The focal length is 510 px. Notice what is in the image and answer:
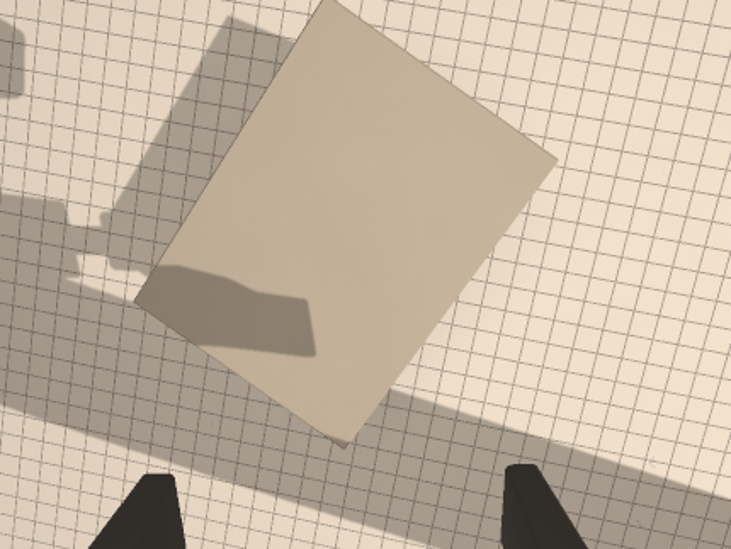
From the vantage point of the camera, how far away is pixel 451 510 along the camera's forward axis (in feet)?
0.835

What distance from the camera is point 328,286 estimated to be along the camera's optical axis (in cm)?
17.3

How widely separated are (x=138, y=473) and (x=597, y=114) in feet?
0.955

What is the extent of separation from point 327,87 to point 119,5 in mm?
146

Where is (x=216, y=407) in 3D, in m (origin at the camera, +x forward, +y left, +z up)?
(0.261, 0.077, -0.069)

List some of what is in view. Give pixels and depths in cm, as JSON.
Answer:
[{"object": "box", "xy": [342, 223], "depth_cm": 17.1}]

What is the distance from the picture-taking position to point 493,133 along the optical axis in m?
0.164

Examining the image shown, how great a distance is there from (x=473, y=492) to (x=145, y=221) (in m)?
0.214

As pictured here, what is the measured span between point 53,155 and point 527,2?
0.780 feet

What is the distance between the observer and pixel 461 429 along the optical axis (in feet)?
0.820

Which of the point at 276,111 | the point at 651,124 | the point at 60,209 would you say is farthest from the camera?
the point at 60,209

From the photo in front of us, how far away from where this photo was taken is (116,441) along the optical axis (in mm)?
268

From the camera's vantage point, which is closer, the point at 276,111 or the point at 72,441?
the point at 276,111

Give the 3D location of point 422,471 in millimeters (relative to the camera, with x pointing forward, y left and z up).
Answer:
(254, -29, -101)

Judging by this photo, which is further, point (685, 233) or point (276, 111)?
point (685, 233)

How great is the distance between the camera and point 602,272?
23.7 cm

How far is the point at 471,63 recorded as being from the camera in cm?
23.3

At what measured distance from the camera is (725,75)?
22.4 centimetres
